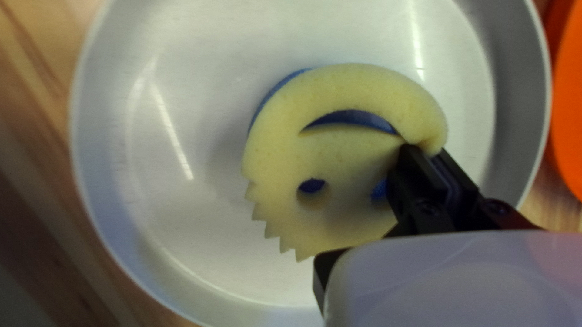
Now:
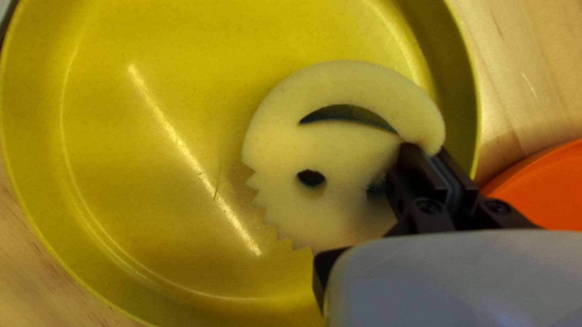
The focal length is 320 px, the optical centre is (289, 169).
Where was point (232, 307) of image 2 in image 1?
out of view
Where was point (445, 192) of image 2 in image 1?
on the gripper
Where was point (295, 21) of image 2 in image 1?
out of view
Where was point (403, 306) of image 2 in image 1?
on the gripper
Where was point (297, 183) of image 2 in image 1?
moved
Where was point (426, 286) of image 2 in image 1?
on the gripper
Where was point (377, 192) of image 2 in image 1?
moved
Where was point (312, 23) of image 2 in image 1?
out of view
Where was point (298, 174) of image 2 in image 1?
moved
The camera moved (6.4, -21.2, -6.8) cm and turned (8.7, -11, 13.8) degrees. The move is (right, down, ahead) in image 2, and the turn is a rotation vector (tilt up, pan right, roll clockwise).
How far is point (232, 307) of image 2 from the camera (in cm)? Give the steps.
Match in image 1: out of view, so can't triangulate
Depth by eye ~ 21.2 cm
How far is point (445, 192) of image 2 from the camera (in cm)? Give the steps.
Match in image 1: it moves with the camera, so can't triangulate
Depth by eye ~ 11.4 cm
